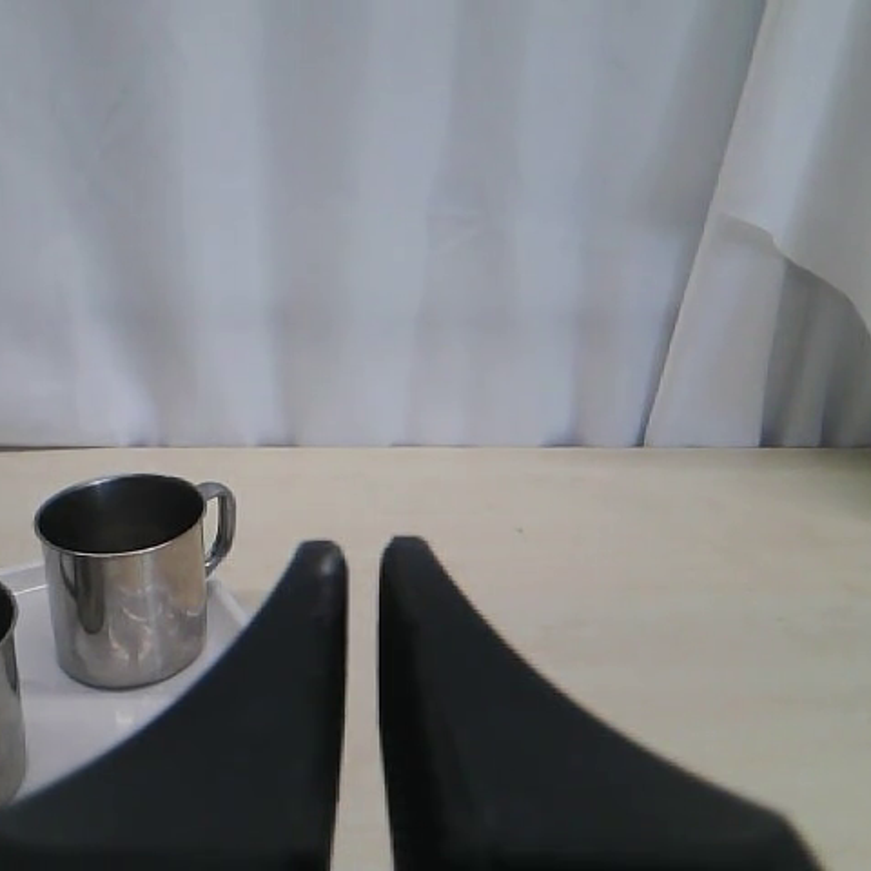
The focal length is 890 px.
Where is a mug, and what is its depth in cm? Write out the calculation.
Pixel: (127, 570)
Opposite edges: (135, 474), (135, 686)
Size in pixels = 686 - 474 = 212 px
Actual size ~ 10.8 cm
Distance = focal length * actual size / size in pixels = 890 * 10.8 / 212 = 45.3 cm
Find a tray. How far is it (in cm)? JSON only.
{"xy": [75, 721], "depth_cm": 42.2}
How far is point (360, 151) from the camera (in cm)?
63.8
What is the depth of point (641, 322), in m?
0.715
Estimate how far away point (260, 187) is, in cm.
64.3
